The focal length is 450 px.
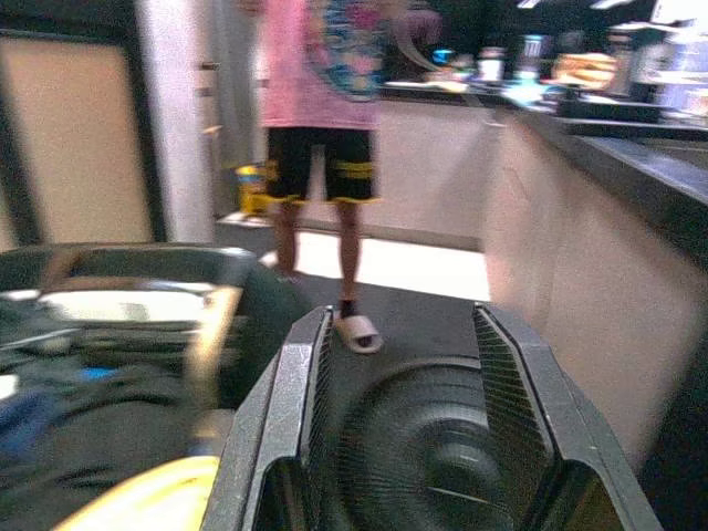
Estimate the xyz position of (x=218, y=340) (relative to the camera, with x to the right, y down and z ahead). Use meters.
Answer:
(-0.127, 0.074, 0.410)

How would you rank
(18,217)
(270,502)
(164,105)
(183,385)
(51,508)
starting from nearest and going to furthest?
(270,502), (51,508), (183,385), (18,217), (164,105)

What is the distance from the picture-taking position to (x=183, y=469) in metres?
0.29

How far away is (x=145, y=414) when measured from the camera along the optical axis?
317 mm

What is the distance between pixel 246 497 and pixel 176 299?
404mm

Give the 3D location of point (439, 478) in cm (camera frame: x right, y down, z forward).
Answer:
(10.0, 26.5, 53.7)

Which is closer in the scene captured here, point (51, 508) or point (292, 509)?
point (292, 509)

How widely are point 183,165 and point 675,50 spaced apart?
1400 mm

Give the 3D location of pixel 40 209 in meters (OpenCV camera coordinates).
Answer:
(-0.606, -0.095, 0.850)

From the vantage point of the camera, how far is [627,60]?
1.37 meters

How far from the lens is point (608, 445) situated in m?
0.07

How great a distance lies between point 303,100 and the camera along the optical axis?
1.18m

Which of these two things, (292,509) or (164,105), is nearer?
(292,509)

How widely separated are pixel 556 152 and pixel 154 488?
0.94 meters

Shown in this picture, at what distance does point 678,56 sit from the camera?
1161 mm

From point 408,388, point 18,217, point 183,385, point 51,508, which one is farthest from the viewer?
point 18,217

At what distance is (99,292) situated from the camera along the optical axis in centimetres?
42.3

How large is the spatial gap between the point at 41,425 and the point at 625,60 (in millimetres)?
1667

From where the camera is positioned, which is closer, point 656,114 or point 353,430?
point 353,430

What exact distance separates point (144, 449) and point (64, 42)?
898mm

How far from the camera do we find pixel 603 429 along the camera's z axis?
6.9cm

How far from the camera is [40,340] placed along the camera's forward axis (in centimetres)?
36.9

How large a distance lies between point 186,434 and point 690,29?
1410 mm
